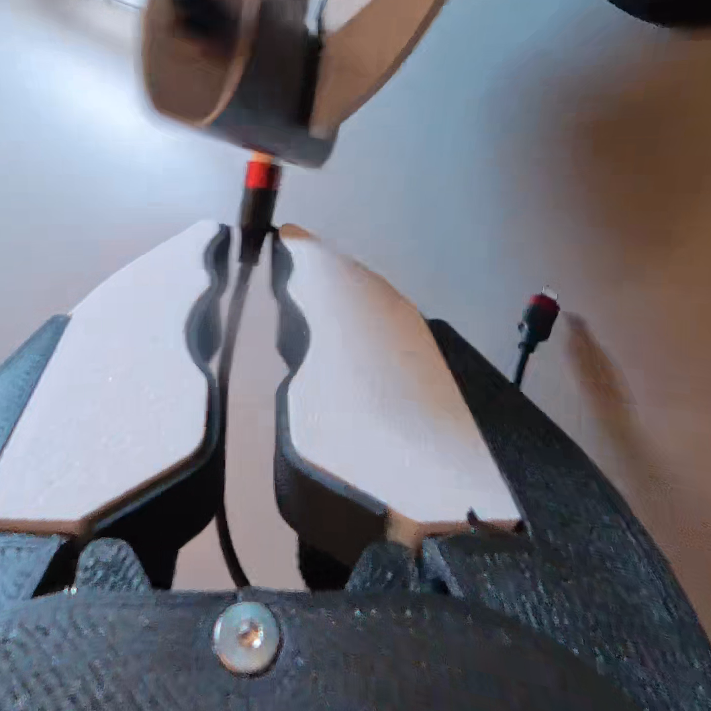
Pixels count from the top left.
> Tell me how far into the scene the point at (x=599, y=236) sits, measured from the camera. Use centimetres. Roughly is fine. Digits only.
23
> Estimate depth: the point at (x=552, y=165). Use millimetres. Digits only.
238
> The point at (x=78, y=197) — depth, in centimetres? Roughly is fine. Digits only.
26
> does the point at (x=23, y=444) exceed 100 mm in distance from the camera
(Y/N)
N.
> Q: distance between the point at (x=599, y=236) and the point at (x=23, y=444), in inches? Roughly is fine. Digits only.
9
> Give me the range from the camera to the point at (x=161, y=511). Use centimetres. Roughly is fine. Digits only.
7
